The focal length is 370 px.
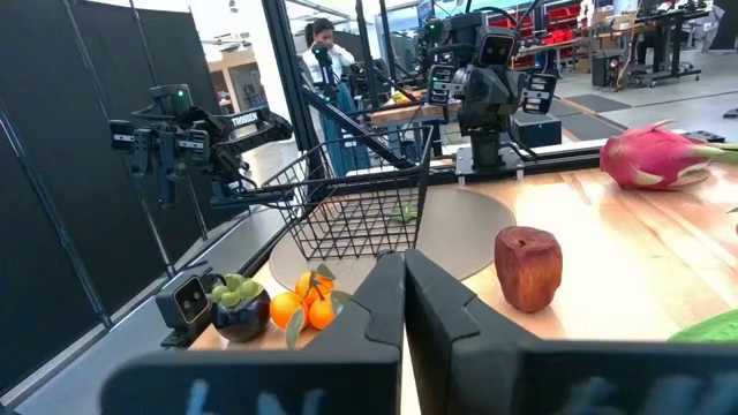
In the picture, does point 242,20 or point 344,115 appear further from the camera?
point 242,20

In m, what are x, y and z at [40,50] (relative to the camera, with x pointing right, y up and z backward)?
(-1.660, 0.793, -1.884)

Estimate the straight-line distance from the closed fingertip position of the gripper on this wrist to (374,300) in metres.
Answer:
0.04

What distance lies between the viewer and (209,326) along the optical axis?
44.3cm

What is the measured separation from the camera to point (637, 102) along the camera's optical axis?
4228mm

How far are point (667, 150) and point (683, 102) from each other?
451.3 centimetres

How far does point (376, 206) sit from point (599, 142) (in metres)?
0.51

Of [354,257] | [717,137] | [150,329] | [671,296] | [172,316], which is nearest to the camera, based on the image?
[671,296]

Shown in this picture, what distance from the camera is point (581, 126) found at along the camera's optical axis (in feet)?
12.13

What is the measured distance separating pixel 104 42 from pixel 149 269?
1.43 metres

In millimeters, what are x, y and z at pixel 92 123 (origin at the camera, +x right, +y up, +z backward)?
(-1578, 473, -2126)

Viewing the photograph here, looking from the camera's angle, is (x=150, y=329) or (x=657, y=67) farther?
(x=657, y=67)

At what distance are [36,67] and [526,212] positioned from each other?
7.860 feet

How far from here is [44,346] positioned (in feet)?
5.85

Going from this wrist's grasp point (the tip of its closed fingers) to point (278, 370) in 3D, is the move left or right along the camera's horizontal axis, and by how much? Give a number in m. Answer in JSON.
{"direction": "left", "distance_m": 0.019}

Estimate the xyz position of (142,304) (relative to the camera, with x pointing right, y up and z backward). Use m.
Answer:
(-1.393, -0.609, -2.294)

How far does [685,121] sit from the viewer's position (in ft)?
10.56

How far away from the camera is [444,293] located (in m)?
0.08

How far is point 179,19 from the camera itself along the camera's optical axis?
2962 millimetres

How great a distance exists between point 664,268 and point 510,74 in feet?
1.04

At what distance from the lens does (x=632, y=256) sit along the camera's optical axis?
0.40 meters

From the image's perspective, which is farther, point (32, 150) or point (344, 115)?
point (32, 150)

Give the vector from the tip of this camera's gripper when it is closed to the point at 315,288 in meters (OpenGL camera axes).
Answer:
(-0.066, -0.068, -0.286)

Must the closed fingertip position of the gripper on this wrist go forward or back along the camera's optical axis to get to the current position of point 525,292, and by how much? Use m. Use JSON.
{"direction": "forward", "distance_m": 0.226}

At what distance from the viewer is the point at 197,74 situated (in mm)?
3098

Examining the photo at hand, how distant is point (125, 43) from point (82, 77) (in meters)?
0.46

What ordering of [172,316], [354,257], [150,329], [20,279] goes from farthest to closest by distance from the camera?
[150,329], [20,279], [354,257], [172,316]
